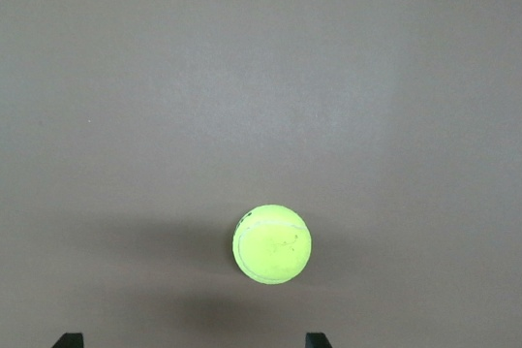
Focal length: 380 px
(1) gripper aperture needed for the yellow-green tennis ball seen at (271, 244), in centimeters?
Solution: 6.4 centimeters
